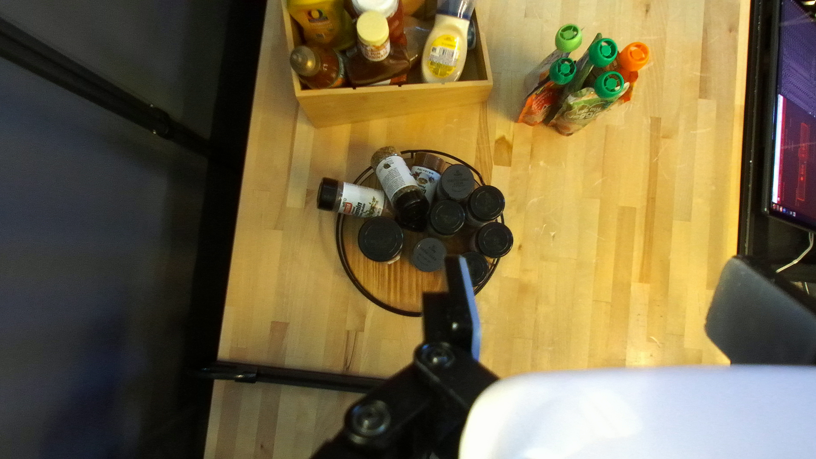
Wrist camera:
**What's the range from the camera to the small spice jar @ (381, 236)?**
Measured from the camera, the small spice jar @ (381, 236) is 0.53 m away.

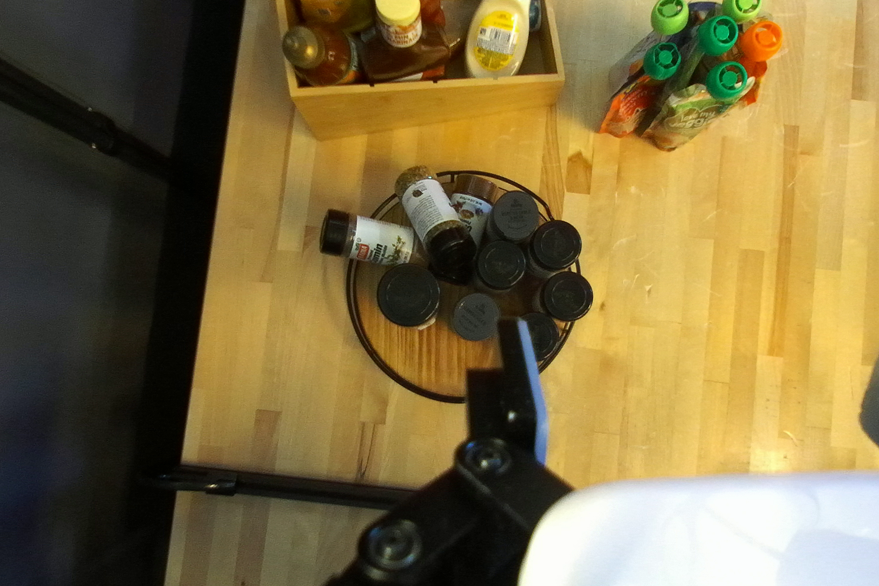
**What's the range from the camera to the small spice jar @ (405, 291)?**
Measured from the camera, the small spice jar @ (405, 291) is 0.53 m away.

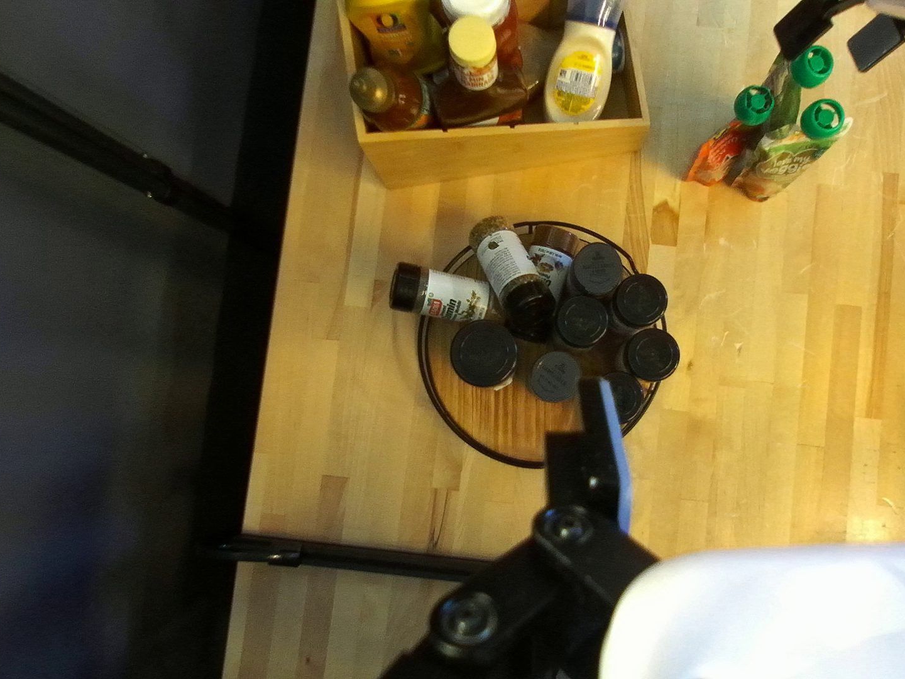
**What's the range from the camera to the condiment box?**
Measured from the camera, the condiment box is 0.62 m away.

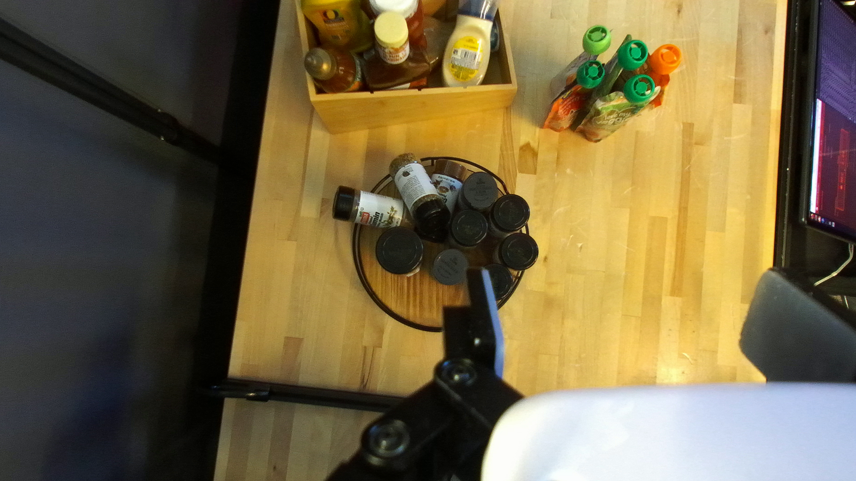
**What's the range from the camera to the small spice jar @ (515, 254)?**
Measured from the camera, the small spice jar @ (515, 254) is 0.55 m away.

